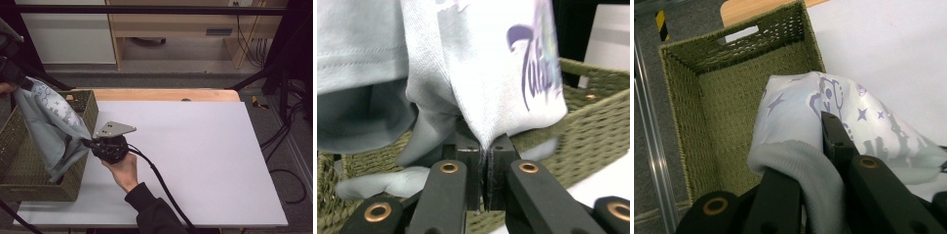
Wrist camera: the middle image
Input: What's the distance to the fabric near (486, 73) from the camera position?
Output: About 9.9 centimetres.
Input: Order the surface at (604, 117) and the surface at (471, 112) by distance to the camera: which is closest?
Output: The surface at (471, 112).
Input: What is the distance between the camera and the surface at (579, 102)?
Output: About 37.8 centimetres.
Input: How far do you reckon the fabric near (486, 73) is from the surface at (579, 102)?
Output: About 32.6 centimetres.
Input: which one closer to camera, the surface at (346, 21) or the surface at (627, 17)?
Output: The surface at (346, 21).
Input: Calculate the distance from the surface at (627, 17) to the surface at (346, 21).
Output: About 155.4 centimetres.
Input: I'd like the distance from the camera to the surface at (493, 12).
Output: About 10.4 centimetres.
